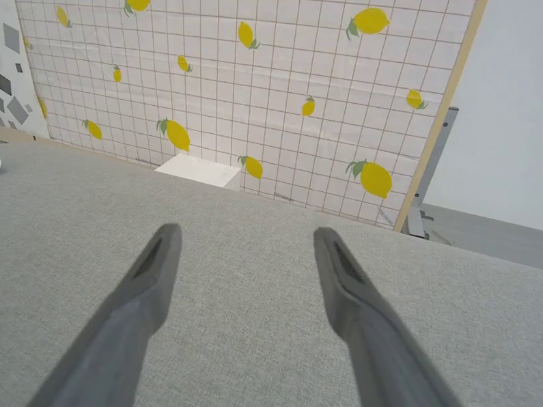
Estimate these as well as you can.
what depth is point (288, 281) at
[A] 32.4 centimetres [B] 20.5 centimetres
[A] 32.4 centimetres
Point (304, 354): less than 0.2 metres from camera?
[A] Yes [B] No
[B] No
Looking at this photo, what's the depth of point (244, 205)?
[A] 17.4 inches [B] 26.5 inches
[A] 17.4 inches
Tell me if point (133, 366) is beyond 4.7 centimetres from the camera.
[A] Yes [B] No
[A] Yes
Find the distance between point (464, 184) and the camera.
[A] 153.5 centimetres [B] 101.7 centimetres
[B] 101.7 centimetres
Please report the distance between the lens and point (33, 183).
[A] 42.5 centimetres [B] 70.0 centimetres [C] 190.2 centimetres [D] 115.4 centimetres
[A] 42.5 centimetres
